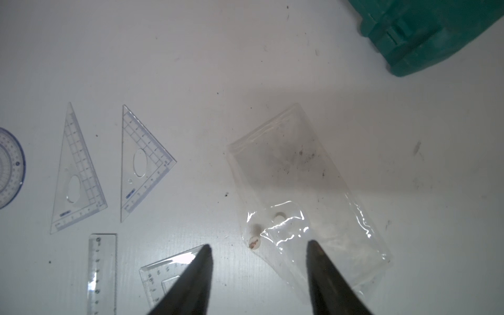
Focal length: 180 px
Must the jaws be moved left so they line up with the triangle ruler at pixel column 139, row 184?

Yes

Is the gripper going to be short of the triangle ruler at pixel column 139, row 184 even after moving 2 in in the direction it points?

Yes

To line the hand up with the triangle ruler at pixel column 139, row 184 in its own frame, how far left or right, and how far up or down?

5.0 in to the left; 0.9 in down

